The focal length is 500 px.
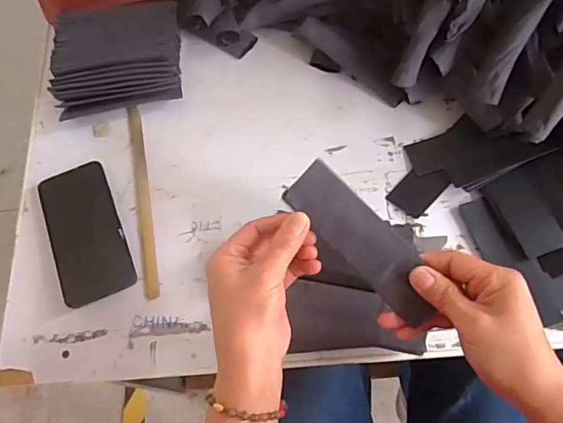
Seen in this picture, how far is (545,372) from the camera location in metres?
0.34

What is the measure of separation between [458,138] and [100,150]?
432 mm

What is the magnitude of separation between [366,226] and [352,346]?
0.15m

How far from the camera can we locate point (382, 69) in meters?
0.61

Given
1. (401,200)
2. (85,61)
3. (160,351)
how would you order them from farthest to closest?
(85,61) → (401,200) → (160,351)

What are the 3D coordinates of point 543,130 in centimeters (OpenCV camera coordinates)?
(27.0, -8.4, 51.1)

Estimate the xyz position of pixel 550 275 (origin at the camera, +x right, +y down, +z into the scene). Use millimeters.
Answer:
(281, 67, 517)

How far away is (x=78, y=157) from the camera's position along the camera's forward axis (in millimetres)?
601

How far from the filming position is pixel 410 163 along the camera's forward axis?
22.94 inches

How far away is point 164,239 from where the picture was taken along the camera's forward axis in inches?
22.07

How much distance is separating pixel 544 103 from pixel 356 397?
39.0cm

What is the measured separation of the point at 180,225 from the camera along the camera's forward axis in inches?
22.33

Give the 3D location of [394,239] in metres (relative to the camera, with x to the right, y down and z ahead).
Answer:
(0.090, 0.022, 0.392)

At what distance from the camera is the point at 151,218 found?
570mm

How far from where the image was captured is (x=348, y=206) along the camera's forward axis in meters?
0.40

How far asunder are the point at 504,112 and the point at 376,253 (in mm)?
261

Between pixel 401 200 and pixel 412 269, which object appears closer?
pixel 412 269

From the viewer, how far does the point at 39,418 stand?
124.5 centimetres

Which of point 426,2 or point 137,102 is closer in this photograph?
point 426,2

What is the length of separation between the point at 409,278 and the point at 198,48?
432 millimetres

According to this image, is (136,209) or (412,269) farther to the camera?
(136,209)

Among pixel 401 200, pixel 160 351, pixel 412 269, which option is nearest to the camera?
pixel 412 269

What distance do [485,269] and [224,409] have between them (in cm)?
21.4
